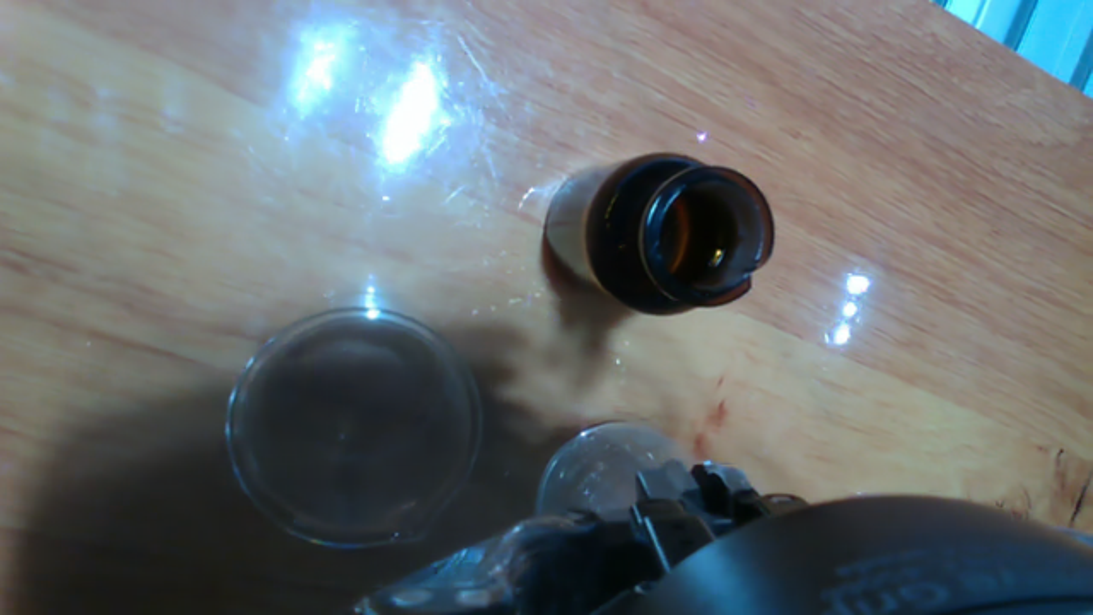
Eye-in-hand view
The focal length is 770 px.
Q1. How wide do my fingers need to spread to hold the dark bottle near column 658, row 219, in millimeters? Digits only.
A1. 52

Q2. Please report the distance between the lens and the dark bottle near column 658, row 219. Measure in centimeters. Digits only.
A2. 22.6

